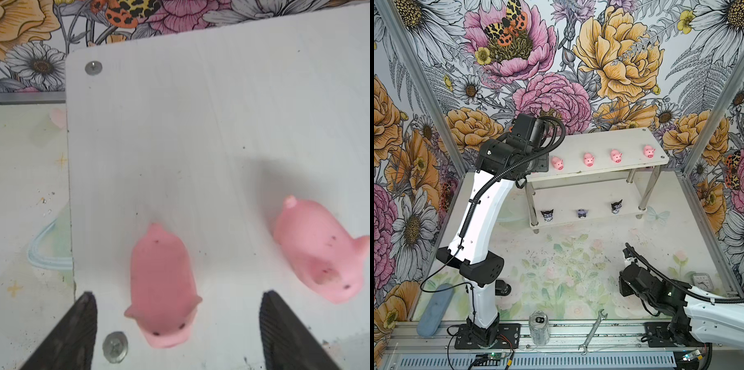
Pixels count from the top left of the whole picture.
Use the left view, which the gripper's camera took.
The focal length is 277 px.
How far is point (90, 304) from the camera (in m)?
0.09
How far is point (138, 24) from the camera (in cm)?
47.3
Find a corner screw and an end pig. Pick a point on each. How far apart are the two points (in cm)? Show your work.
Corner screw: at (115, 344), depth ≈ 13.3 cm
End pig: at (161, 278), depth ≈ 12.0 cm
Offset in the image plane ≈ 4.2 cm
Depth offset = 13.3 - 12.0 = 1.3 cm
Distance = sqrt(offset in the image plane^2 + depth offset^2) = sqrt(4.2^2 + 1.3^2) = 4.4 cm
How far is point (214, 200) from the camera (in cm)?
16.0
